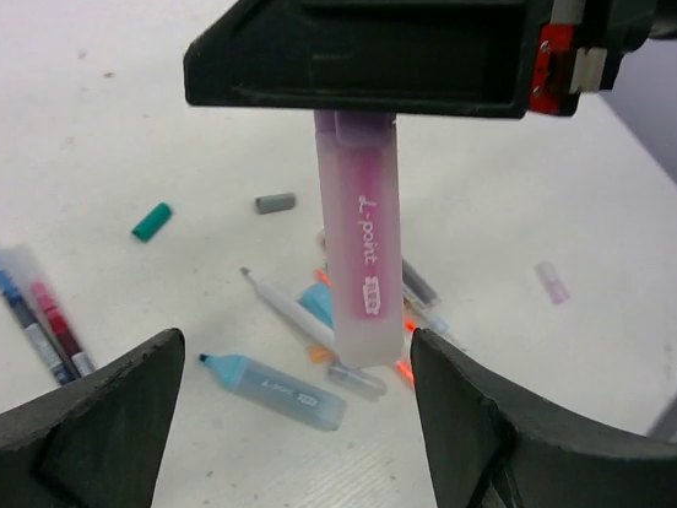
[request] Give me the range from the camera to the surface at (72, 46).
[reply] 38.0 centimetres.
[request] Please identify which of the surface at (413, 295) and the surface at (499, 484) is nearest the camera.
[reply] The surface at (499, 484).
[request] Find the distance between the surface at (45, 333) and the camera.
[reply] 28.6 centimetres.
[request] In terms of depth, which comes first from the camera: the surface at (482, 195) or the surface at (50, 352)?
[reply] The surface at (50, 352).
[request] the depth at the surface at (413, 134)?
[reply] 46.7 centimetres.
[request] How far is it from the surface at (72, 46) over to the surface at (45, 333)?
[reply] 23.9 centimetres.
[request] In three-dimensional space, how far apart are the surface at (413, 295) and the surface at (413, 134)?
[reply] 17.3 centimetres.
